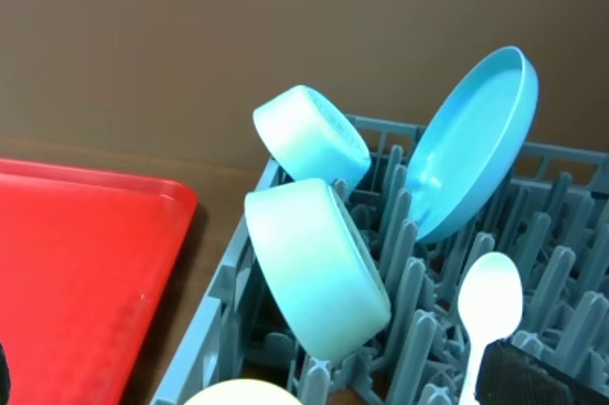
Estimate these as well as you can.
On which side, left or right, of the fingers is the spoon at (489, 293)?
Easy: right.
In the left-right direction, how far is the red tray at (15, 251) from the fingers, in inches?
It's 8.0 inches to the left.
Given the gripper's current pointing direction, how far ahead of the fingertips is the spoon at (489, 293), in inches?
6.4 inches more.
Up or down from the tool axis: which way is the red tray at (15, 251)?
It's down.
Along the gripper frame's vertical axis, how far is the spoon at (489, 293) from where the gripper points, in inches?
Move the gripper 4.2 inches down.
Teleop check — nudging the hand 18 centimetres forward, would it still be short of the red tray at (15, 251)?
Yes
